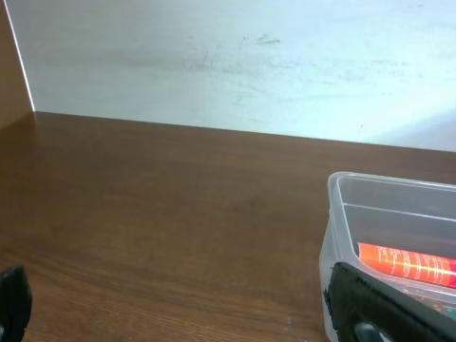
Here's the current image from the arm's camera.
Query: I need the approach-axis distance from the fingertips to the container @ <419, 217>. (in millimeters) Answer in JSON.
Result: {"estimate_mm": 167}
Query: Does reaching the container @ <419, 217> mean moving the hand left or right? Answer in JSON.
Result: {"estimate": "right"}
